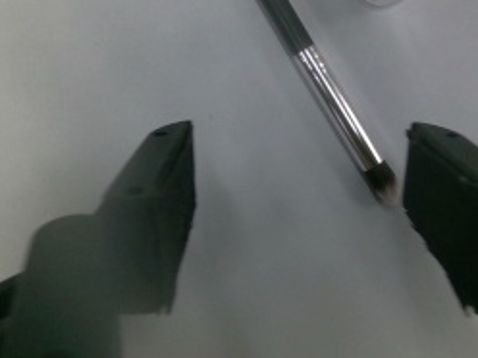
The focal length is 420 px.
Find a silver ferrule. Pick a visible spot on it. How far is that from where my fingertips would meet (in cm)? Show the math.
Where the fingertips would meet: at (296, 150), depth ≈ 11.2 cm
Silver ferrule: at (318, 77), depth ≈ 13.0 cm
Ahead = object depth − fingertip depth = 13.0 − 11.2 = 1.8 cm
Right of the fingertips ≈ 0.8 cm
Down from the fingertips ≈ -2.1 cm
Straight-line distance = √(ahead² + right² + down²) = √(1.8² + 0.8² + (-2.1)²) = 2.9 cm
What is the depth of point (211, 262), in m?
0.133
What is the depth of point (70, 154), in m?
0.133
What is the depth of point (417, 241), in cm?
13.1
